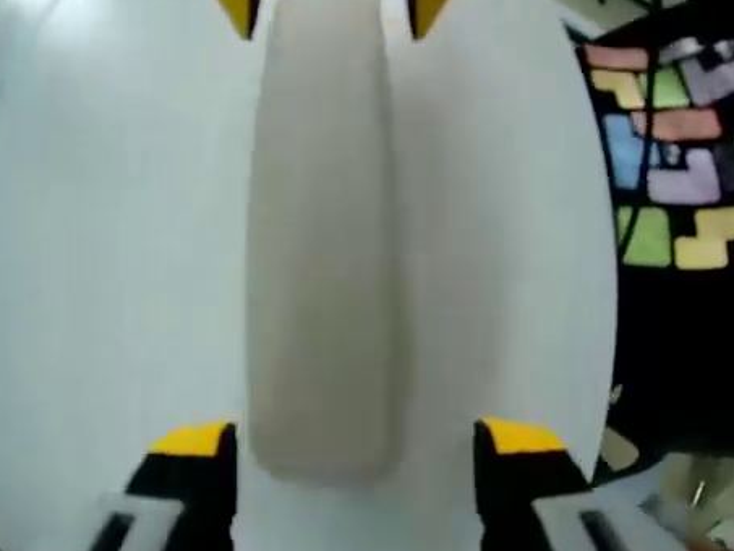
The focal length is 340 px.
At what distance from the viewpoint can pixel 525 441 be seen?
0.086 m

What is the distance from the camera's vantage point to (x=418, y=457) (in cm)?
12.9

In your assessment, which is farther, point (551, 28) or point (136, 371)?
point (551, 28)

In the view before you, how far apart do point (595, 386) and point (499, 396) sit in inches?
2.24

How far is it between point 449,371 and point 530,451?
56mm

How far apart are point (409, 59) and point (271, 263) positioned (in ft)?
0.420

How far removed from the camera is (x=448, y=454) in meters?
0.130

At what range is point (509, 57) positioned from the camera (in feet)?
0.519

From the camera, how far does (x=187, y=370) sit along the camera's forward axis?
13.0 centimetres

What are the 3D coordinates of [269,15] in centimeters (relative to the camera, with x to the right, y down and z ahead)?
(-5.8, -16.0, 15.7)

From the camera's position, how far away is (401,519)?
125 mm

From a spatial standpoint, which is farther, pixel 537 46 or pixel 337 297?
pixel 537 46

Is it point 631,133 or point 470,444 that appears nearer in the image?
point 470,444

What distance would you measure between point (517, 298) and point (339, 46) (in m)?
0.155

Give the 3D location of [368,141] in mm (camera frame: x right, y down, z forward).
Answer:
(1, -60, 145)

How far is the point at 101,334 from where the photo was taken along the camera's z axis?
0.130 m

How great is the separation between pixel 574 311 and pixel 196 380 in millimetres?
176

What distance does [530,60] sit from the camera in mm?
159

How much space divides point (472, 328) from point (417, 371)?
0.097 ft

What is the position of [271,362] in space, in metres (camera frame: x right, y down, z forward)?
(-0.039, 0.035, 0.131)

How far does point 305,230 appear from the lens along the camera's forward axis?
0.454 ft
